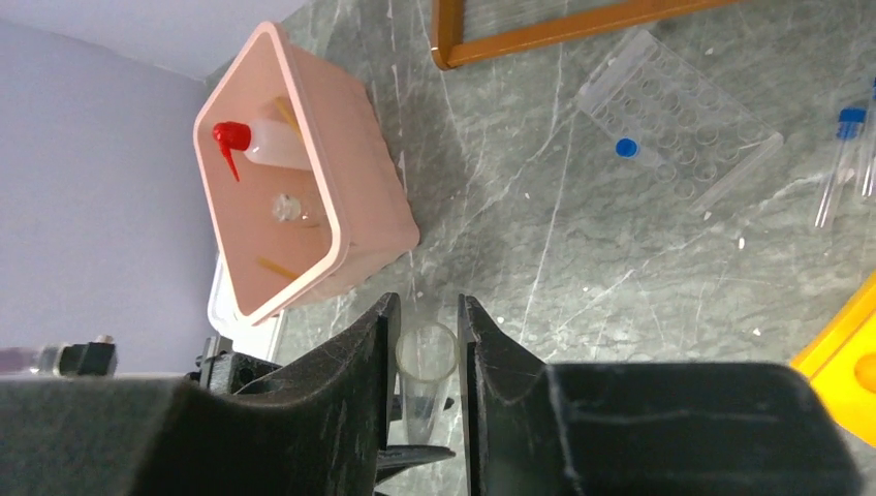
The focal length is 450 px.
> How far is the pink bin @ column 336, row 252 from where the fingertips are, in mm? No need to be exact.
273
